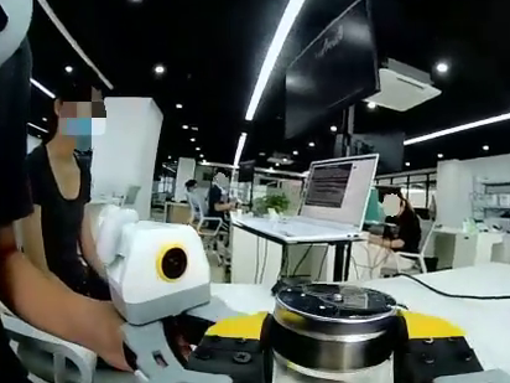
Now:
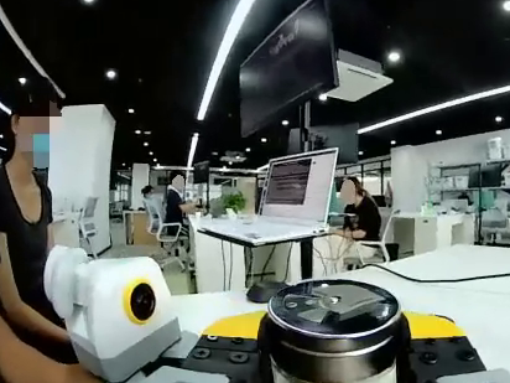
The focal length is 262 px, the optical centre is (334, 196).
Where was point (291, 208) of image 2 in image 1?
[328, 211]
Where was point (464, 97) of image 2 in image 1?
out of view
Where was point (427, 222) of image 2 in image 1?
[468, 239]
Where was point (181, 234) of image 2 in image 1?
[221, 229]
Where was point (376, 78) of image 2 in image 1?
[425, 89]
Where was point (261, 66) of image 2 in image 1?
[307, 69]
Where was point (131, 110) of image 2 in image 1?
[179, 106]
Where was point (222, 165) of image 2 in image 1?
[268, 166]
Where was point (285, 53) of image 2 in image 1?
[329, 57]
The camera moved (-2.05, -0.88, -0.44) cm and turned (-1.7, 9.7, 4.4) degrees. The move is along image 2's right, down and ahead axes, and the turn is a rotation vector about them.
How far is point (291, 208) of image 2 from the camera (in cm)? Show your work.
In image 1: (328, 211)
Lens distortion: small
Without the rotation = (328, 211) rotated by (1.7, -9.7, -4.4) degrees = (284, 206)
Disparity in x = 284 - 291 = -7 px, too small to triangulate
Estimated depth ~ 84.1 cm
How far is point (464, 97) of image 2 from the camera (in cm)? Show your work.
In image 1: out of view, so can't triangulate
Estimated depth ~ 340.4 cm
